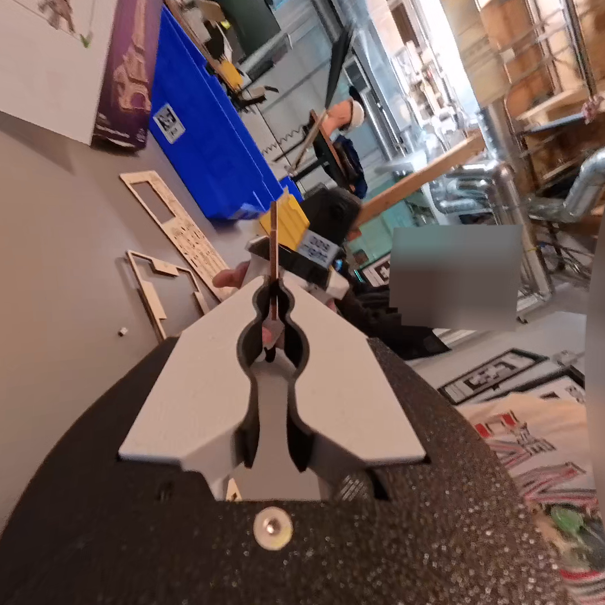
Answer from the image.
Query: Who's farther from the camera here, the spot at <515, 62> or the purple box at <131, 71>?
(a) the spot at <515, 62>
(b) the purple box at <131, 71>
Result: (a)
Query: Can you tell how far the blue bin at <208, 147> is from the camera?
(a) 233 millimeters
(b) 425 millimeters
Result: (b)
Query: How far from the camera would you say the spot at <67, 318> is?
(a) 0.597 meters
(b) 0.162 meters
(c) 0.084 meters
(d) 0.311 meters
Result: (b)
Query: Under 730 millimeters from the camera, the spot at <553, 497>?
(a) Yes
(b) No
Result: (a)
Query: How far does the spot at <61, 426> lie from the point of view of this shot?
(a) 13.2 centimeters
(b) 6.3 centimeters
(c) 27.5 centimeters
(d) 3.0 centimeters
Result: (a)
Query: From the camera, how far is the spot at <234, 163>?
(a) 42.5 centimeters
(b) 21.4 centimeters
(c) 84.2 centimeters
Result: (a)
